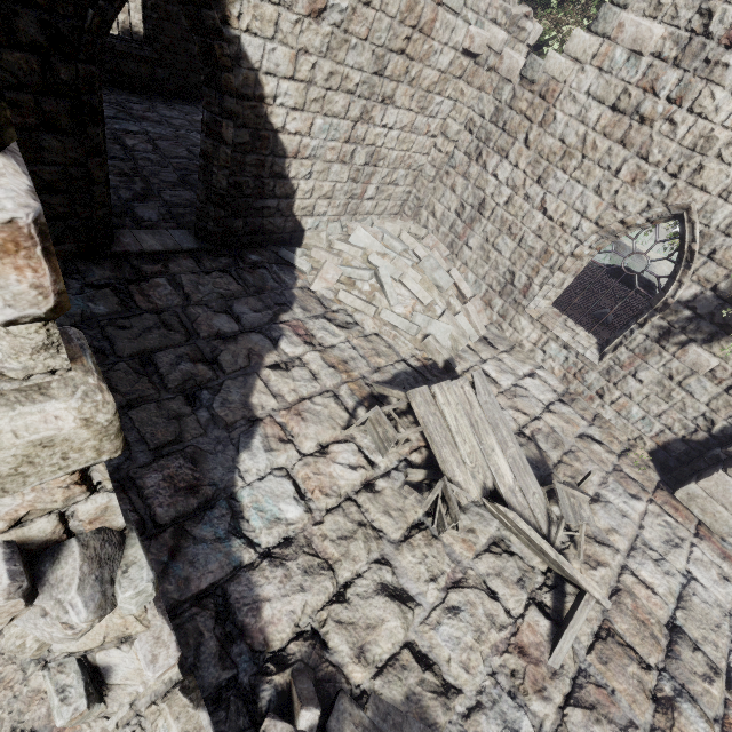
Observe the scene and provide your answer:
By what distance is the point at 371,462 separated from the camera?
18.2 feet

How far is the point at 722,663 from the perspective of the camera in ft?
17.1

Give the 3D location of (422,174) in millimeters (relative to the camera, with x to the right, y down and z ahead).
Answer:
(1520, -5144, 9828)

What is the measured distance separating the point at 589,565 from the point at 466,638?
2582mm

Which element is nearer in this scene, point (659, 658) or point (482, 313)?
point (659, 658)

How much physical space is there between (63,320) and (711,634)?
10612mm

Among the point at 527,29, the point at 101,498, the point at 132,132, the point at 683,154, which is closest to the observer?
the point at 101,498

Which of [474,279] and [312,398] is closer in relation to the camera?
[312,398]

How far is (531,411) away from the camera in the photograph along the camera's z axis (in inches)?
307

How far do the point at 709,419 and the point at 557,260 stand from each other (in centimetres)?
436

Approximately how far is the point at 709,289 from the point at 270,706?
9.06 metres

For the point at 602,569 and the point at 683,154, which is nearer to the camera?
the point at 602,569

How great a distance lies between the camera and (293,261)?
8117 mm

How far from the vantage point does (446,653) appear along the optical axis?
4141 mm

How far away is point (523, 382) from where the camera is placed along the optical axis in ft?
27.7

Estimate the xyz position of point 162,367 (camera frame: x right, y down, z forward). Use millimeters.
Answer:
(-2975, 25, 5363)

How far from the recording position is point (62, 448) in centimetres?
150

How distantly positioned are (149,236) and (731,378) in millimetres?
11247

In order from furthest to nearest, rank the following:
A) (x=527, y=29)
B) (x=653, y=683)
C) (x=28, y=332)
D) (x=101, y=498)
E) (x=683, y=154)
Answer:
(x=527, y=29)
(x=683, y=154)
(x=653, y=683)
(x=101, y=498)
(x=28, y=332)

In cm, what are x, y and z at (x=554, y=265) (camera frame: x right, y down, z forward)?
(433, -230, 841)

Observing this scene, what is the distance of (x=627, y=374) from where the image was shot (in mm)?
7984

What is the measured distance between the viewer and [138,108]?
1139 cm

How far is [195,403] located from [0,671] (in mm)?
3004
